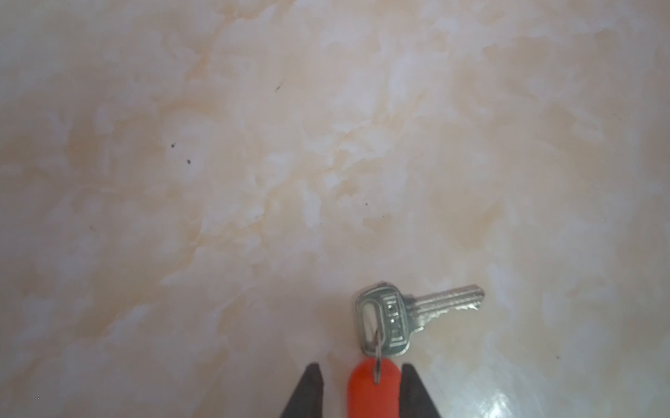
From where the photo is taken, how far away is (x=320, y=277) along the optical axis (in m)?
0.123

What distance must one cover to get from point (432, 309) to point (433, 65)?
10.0 centimetres

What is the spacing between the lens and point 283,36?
0.139 meters

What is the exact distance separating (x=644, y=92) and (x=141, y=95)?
0.740 ft

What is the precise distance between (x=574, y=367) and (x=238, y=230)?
0.143m

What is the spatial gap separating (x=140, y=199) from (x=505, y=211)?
148 millimetres

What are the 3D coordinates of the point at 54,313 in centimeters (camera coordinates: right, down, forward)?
(-10.2, 3.6, 12.2)

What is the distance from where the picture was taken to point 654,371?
4.58 inches

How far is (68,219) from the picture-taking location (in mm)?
127

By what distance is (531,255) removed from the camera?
12.4 centimetres

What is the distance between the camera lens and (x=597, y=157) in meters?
0.130

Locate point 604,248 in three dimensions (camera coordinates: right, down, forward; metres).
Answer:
(0.115, 0.016, 0.124)

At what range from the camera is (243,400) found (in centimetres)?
11.7

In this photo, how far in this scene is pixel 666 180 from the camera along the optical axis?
0.420 feet

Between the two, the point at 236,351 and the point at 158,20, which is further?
the point at 158,20

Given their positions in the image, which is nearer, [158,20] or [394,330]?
[394,330]

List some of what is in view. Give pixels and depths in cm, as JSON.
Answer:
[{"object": "red key", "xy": [399, 318], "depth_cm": 12.0}, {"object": "small link", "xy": [378, 359], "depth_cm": 11.7}, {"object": "table", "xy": [214, 120], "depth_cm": 13.3}]

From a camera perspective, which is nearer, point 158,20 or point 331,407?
point 331,407
